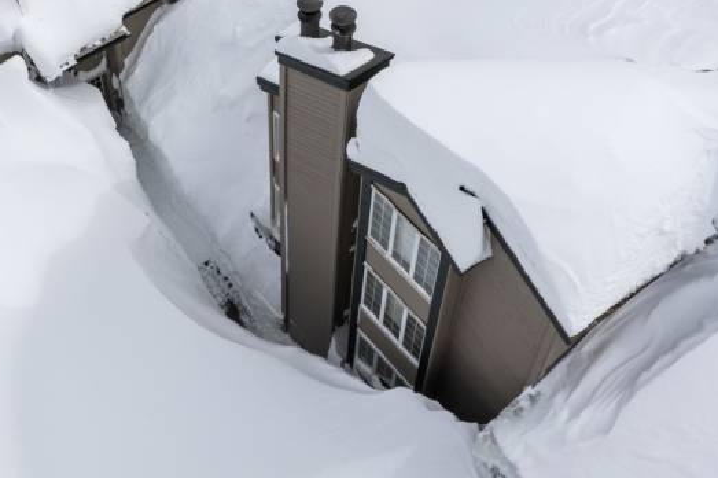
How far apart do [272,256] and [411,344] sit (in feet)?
16.8

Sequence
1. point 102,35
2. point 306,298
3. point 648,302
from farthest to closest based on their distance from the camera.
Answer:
point 102,35, point 306,298, point 648,302

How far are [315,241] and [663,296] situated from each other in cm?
528

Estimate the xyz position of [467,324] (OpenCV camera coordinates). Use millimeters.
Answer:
(1513, 1217, 10933)

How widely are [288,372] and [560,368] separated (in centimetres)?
453

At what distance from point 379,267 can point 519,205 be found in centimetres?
365

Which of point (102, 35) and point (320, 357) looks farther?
point (102, 35)

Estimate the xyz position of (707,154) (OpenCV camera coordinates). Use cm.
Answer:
(396, -99, 903)

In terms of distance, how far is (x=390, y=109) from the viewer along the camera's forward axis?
8961 mm

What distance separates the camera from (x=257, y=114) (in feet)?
56.2

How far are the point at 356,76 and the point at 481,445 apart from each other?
499 cm

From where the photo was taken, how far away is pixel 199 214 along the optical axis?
55.9 feet

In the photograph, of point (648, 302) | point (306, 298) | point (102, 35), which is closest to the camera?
point (648, 302)

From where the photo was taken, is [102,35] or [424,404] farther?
[102,35]

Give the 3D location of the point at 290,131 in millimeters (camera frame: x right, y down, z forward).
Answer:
(-1060, -1645, 11105)

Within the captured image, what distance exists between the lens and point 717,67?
10.5 m

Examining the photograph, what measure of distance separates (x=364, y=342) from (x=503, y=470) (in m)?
4.45

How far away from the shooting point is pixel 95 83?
62.8 feet

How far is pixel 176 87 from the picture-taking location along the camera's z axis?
1809cm

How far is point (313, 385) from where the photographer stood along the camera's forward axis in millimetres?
12058

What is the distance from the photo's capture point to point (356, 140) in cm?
998

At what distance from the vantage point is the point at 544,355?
9508 mm

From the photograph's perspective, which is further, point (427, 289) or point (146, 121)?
point (146, 121)
